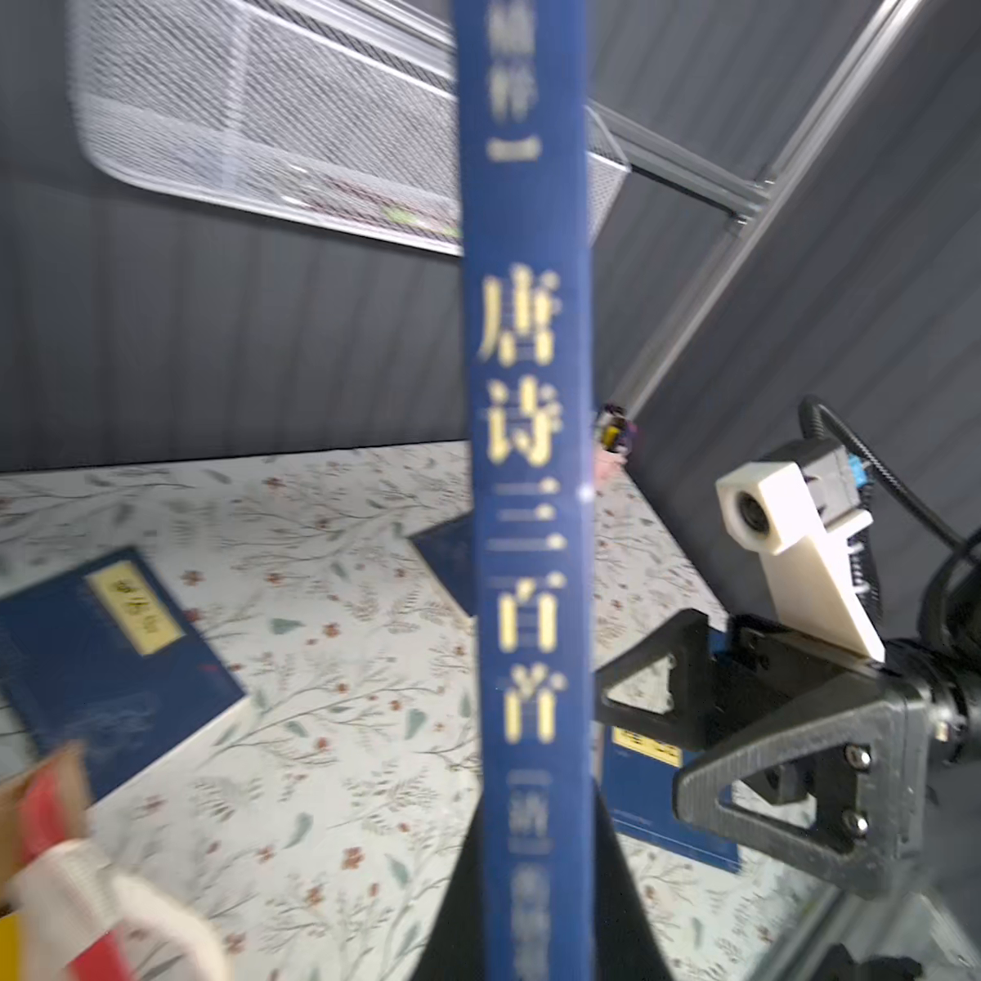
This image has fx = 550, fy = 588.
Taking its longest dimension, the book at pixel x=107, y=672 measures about 181 mm.
